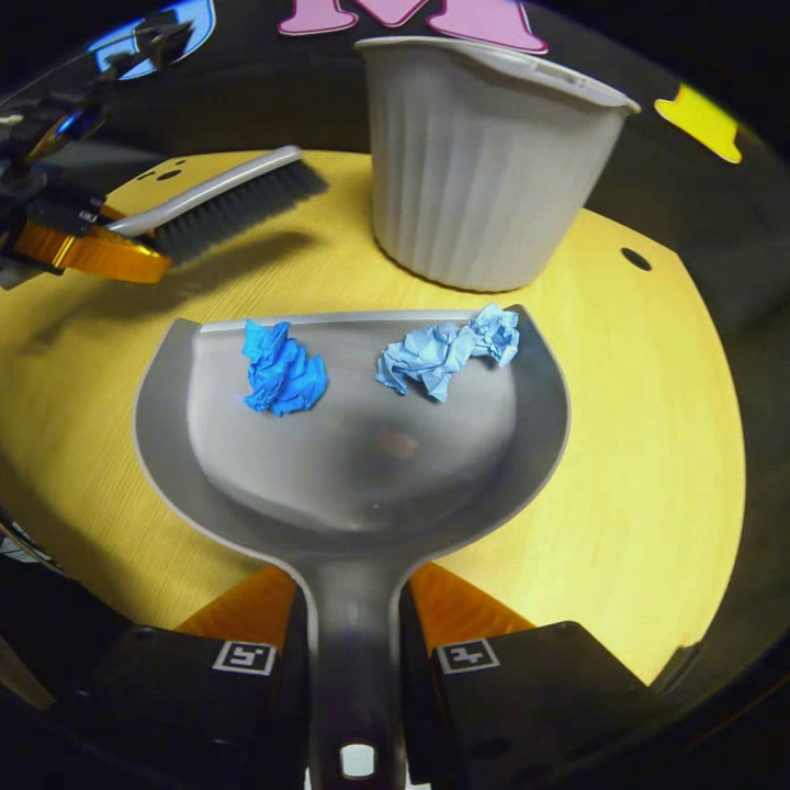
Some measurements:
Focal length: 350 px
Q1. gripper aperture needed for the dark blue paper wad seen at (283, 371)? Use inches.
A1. roughly 1.7 inches

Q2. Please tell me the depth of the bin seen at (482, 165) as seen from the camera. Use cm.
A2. Approximately 14.0 centimeters.

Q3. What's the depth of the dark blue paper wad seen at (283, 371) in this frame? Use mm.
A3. The camera is 187 millimeters from the dark blue paper wad seen at (283, 371).

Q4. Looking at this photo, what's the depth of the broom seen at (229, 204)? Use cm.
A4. Estimated at 18.9 centimeters.

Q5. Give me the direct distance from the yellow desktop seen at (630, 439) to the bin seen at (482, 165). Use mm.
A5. My estimate is 224 millimeters.

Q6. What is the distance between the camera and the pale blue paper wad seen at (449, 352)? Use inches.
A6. Estimated at 7.2 inches.

